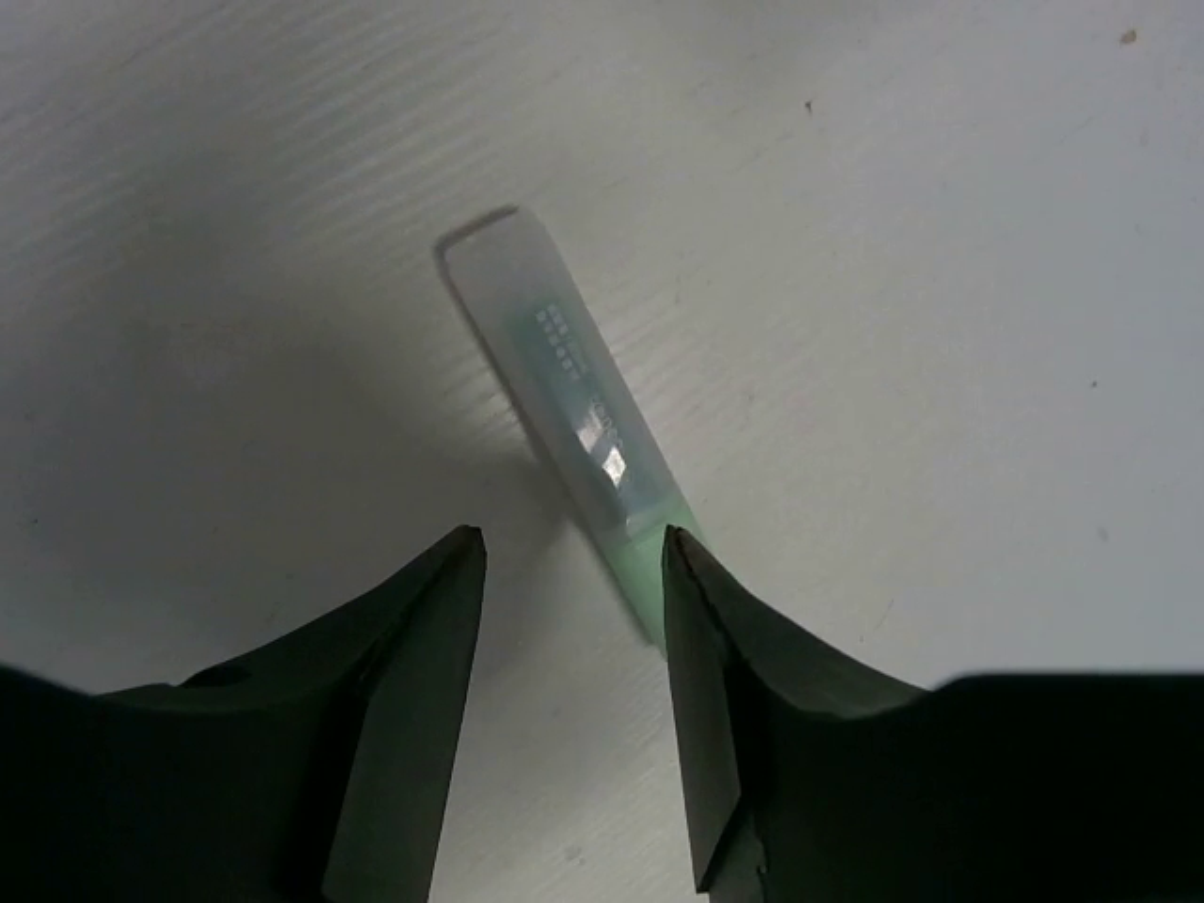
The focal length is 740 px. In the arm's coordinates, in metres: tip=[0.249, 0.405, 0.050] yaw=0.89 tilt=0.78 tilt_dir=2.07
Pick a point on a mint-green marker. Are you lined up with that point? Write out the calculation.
Mint-green marker: pixel (512, 283)
Spot straight below the gripper: (528, 506)
Error right in the image ≈ -0.003 m
Error up in the image ≈ 0.053 m
Image right, in the arm's axes = (cos(yaw), sin(yaw)) = (cos(0.89), sin(0.89)) = (0.629, 0.777)
Image up, in the arm's axes = (-sin(yaw), cos(yaw)) = (-0.777, 0.629)
Move = error right × image right + error up × image up = -0.003 × (0.629, 0.777) + 0.053 × (-0.777, 0.629) = (-0.043, 0.031) m
Target = tip + move = (0.249, 0.405) + (-0.043, 0.031) = (0.206, 0.436) m
Length of the move = √((-0.043)² + 0.031²) = 0.053 m
Lined up (within 0.02 m)? 0.053 ≥ 0.02, so no
